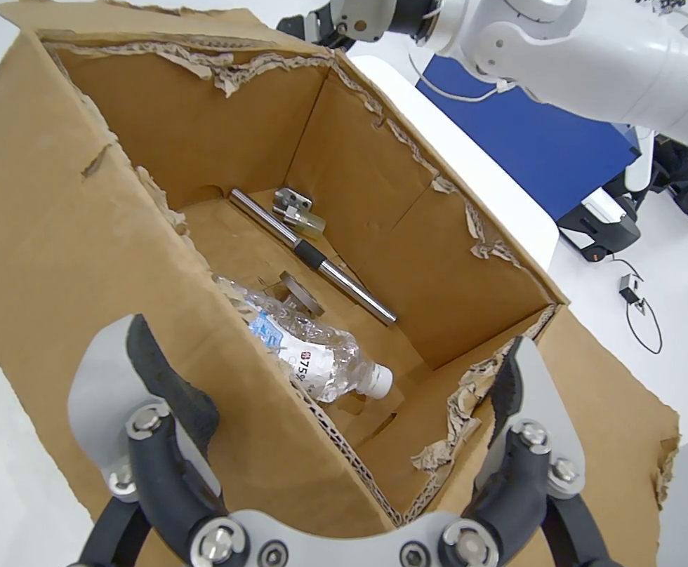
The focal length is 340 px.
In this picture, how far from the camera is the spot at pixel <528, 11>? (Unit: m) Round it. Leave out the unit. 0.30
In this picture, how far from the camera is the spot at pixel <615, 36>? (Unit: m) Round it. Leave out the unit. 0.29
In this picture, how far from the camera is the spot at pixel <451, 17>? (Unit: m) Round it. Leave out the unit. 0.31
